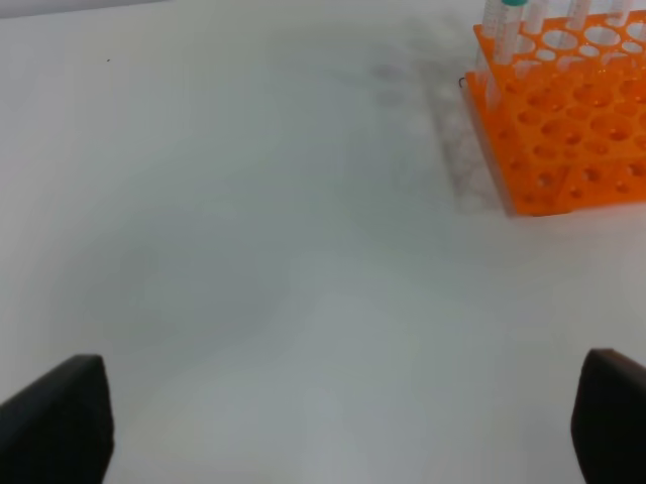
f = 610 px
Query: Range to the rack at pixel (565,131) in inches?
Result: 15.3 inches
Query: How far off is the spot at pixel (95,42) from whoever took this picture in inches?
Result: 22.0 inches
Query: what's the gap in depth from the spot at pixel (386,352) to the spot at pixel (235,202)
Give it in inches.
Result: 3.2 inches
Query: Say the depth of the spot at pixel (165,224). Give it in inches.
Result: 16.2 inches
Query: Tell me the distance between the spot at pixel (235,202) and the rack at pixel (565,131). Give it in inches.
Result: 8.6 inches
